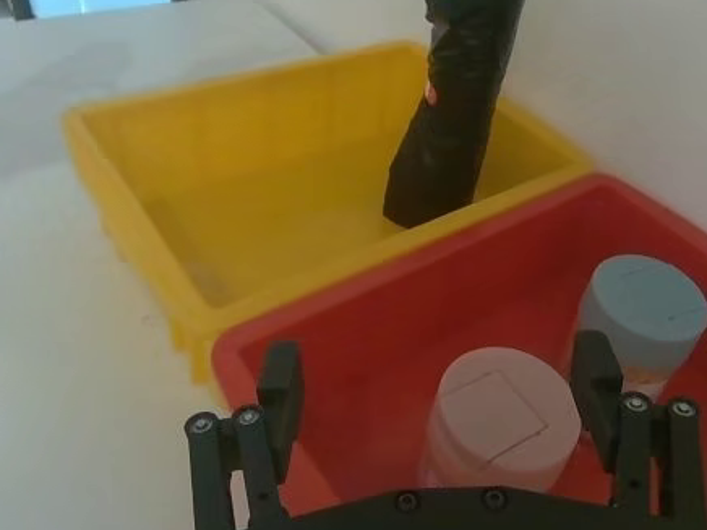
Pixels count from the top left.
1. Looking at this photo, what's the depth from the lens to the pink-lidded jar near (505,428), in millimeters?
202 mm.
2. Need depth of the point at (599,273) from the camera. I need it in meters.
0.258 m.
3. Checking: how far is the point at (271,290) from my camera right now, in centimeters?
26.0 cm.
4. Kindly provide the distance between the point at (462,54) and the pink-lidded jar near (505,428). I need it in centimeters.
19.3 cm.
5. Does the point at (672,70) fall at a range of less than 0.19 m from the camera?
Nope.
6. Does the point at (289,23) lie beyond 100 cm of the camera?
Nope.
